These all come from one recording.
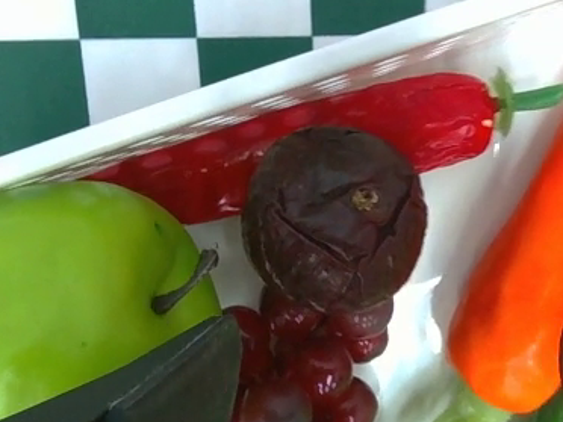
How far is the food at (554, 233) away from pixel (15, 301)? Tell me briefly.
14.5 centimetres or so.
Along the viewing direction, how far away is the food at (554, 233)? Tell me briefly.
Approximately 19.1 centimetres.
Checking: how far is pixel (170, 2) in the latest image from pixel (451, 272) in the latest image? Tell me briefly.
Close to 13.0 centimetres.
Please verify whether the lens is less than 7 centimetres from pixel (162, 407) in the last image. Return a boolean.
False
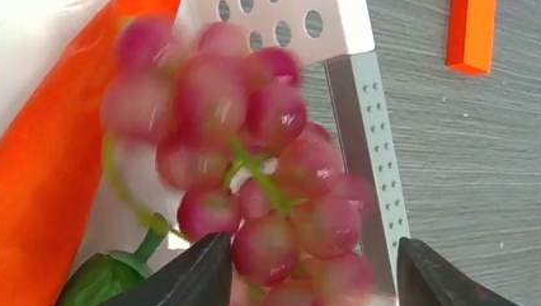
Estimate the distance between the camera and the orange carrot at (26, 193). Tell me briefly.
Approximately 16.3 centimetres.
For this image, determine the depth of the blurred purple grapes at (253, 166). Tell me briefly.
Maybe 14.4 centimetres.
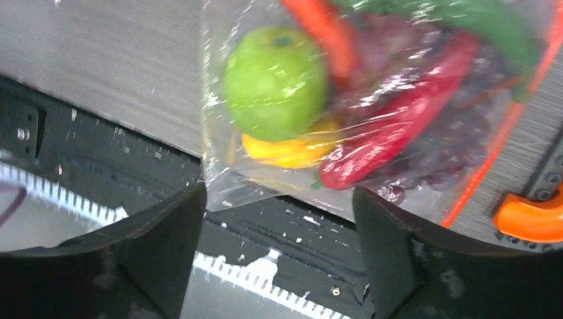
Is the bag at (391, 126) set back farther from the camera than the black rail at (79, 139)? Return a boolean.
False
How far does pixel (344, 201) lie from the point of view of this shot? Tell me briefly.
Approximately 29.7 centimetres.
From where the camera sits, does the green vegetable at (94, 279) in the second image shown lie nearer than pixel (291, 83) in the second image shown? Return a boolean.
False
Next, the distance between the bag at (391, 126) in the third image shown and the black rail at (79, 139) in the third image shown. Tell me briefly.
Somewhere around 33.3 centimetres.
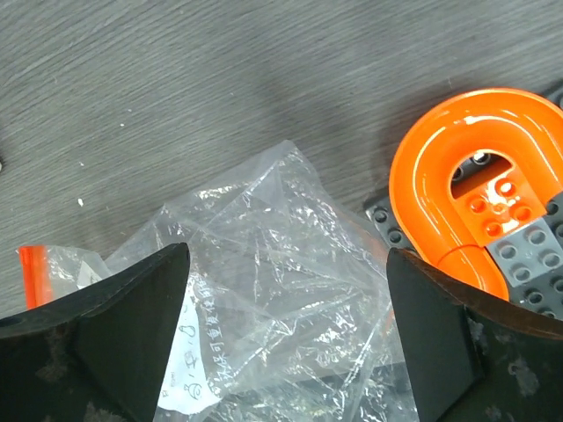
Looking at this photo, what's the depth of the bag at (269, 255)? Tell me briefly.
Around 26.0 centimetres.
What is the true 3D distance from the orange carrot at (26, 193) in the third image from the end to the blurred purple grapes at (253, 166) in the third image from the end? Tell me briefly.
Looks like 6.8 centimetres.
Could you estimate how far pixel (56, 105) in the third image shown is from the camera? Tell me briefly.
Maybe 32.0 centimetres.
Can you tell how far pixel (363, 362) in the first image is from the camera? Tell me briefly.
Roughly 21.5 centimetres.
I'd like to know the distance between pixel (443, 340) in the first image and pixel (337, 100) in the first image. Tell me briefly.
Best guess: 9.8 centimetres.
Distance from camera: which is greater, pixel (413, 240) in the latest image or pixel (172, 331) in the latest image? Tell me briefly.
Farther: pixel (413, 240) in the latest image
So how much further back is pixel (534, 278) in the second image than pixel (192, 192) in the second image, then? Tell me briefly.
Close to 21.7 centimetres.
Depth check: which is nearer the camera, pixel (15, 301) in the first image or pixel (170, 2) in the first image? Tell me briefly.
Pixel (15, 301) in the first image is closer.
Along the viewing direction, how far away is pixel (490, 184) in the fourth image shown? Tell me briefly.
Close to 19.1 centimetres.
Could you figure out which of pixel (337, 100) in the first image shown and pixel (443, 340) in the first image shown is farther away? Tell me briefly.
That's pixel (443, 340) in the first image shown.
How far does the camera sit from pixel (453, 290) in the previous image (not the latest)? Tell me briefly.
Roughly 6.4 centimetres from the viewpoint.
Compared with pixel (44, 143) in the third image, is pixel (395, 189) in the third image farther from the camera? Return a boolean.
False
